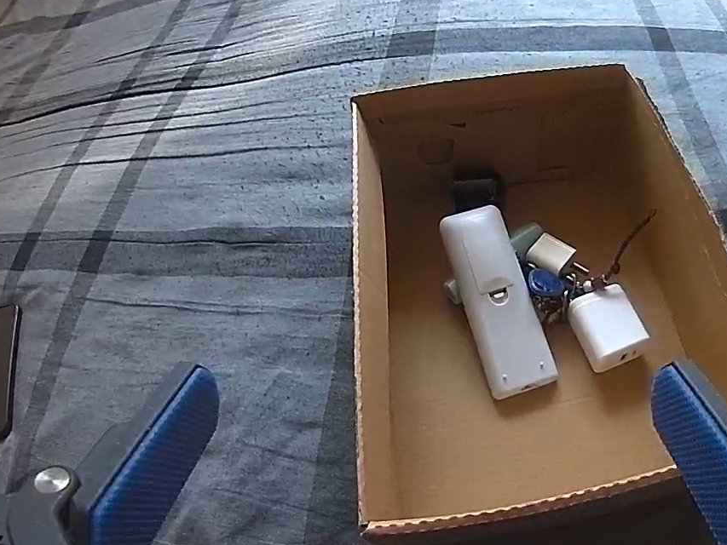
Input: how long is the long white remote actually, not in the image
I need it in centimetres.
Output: 13.1 cm
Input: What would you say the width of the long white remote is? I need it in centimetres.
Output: 4.4 cm
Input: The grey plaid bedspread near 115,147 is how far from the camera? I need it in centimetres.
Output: 56.6 cm
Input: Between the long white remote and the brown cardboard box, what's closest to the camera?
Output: the long white remote
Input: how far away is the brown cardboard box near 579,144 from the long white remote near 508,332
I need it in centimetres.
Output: 18.2 cm
